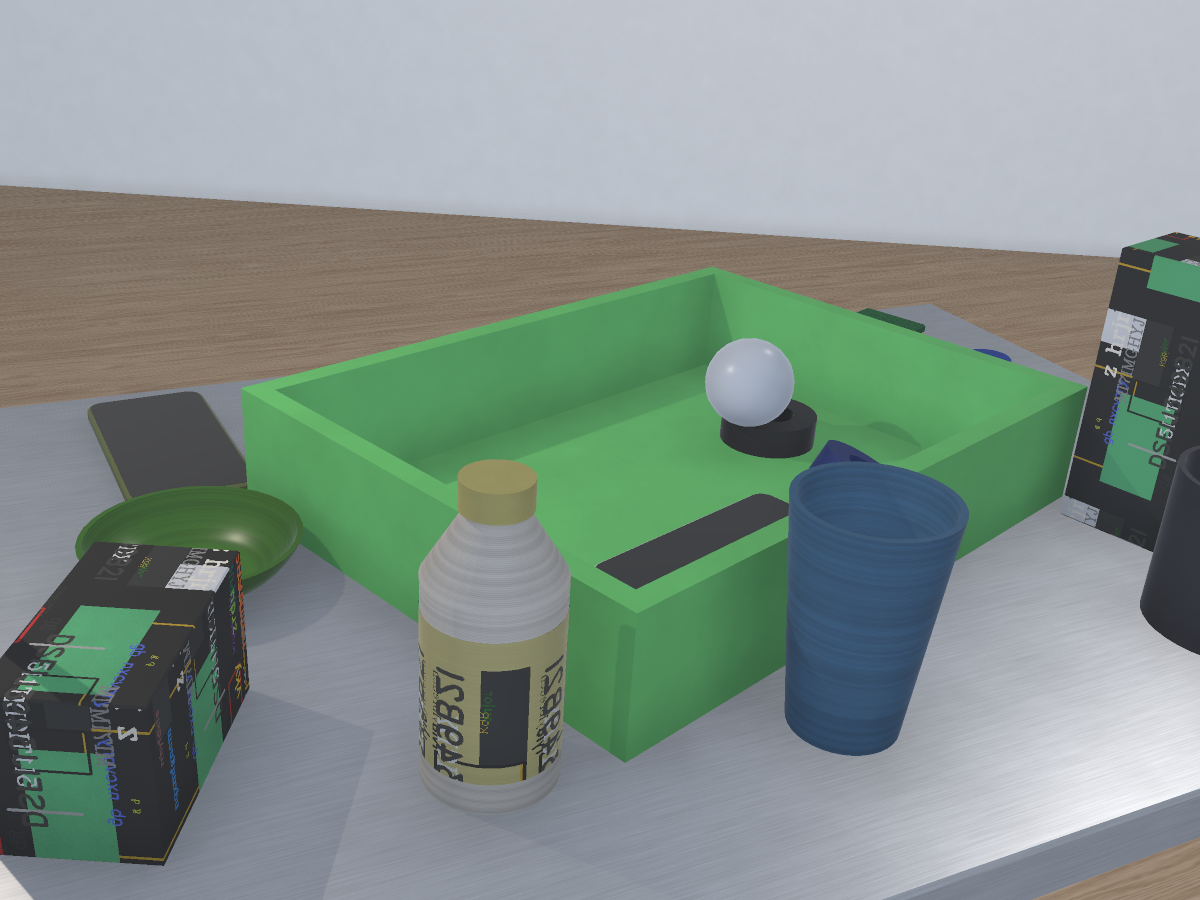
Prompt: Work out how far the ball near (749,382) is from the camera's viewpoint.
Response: ~0.79 metres

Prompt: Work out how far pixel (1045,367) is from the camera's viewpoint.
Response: ~1.03 metres

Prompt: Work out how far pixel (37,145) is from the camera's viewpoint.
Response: ~3.95 metres

